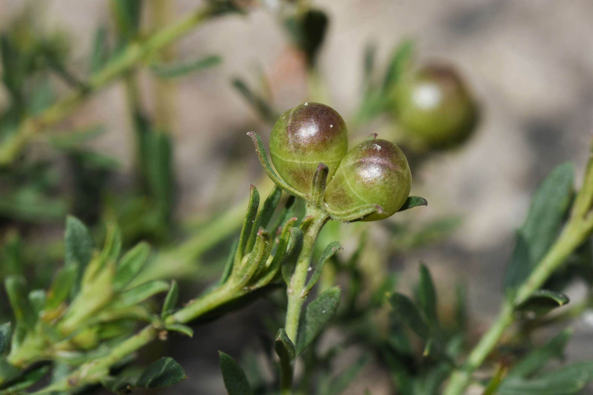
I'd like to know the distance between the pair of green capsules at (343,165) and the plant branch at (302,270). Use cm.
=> Approx. 0.9 cm.
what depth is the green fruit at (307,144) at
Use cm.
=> Approx. 5.8 cm.
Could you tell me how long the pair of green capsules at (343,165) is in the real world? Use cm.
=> Approx. 1.1 cm.
